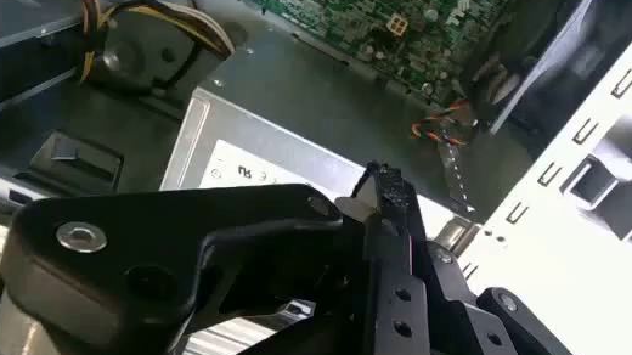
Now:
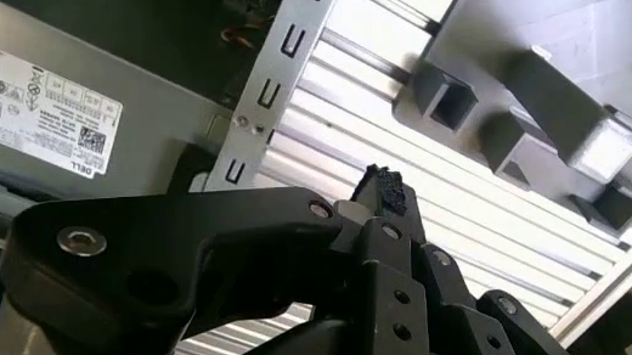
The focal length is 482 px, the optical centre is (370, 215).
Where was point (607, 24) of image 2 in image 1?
out of view
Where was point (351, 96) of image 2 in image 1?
hidden
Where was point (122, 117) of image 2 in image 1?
hidden
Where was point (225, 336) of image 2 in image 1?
out of view
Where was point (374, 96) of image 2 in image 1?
hidden
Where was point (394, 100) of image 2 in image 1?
hidden
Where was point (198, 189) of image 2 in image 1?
hidden
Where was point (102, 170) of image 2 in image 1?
hidden
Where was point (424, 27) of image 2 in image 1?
hidden
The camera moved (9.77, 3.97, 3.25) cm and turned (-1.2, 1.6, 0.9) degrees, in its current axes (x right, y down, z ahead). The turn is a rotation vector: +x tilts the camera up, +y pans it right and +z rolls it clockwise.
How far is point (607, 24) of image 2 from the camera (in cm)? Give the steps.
In image 1: out of view, so can't triangulate
Depth by eye ≈ 32.7 cm
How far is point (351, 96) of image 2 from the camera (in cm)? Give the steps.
In image 1: hidden, so can't triangulate
Depth by eye ≈ 35.8 cm
